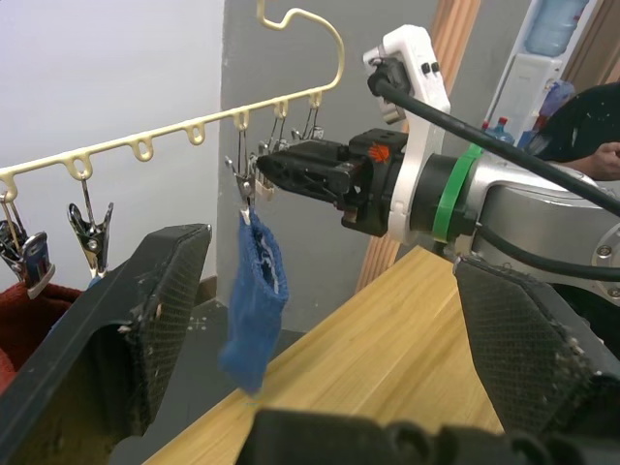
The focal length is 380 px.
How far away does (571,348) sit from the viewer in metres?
0.065

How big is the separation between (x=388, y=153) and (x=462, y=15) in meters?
0.304

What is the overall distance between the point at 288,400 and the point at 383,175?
0.821ft

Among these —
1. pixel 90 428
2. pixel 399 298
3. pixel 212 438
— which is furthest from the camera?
pixel 399 298

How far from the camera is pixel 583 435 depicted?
66mm

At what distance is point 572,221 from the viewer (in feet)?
0.577

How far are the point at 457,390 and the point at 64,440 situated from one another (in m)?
0.415

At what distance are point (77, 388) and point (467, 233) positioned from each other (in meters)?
0.190

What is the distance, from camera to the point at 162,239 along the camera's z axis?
82 millimetres

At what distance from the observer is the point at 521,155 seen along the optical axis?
0.168 meters

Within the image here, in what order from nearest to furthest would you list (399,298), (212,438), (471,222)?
(471,222)
(212,438)
(399,298)

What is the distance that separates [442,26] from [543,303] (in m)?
0.443

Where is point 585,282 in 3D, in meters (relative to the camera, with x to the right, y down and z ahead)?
(0.135, 0.024, 0.180)

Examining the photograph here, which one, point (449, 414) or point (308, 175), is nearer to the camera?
point (308, 175)

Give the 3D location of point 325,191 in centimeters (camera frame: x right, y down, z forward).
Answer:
(1.1, -2.4, 22.9)

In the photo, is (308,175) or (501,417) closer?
(501,417)

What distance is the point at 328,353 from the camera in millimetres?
414

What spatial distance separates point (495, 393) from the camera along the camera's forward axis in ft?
0.275

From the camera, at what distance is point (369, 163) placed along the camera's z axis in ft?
0.717

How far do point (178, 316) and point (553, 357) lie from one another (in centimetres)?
7.2

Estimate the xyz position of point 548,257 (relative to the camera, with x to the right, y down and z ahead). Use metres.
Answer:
(0.120, 0.013, 0.185)

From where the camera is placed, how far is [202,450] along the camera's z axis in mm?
314
